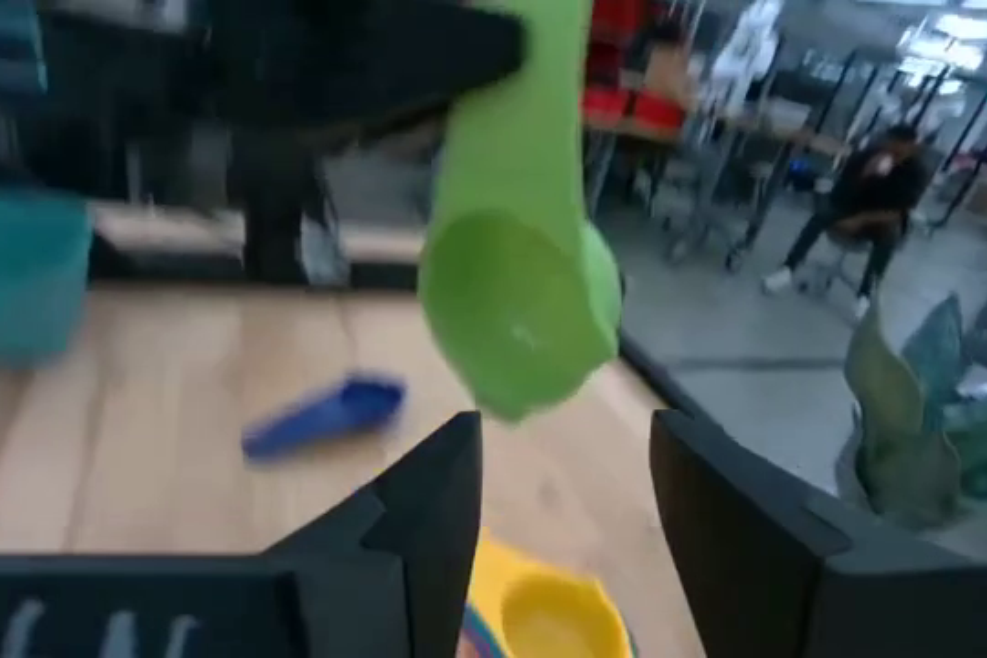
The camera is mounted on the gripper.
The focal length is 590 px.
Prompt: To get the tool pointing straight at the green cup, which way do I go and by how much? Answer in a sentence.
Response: The lateral and vertical move bringing the gripper in line with the green cup is 0.7 cm to the left and 1.8 cm up.

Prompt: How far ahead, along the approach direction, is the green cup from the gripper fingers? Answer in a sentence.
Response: The axial distance from the jaws to the green cup is 5.1 cm.

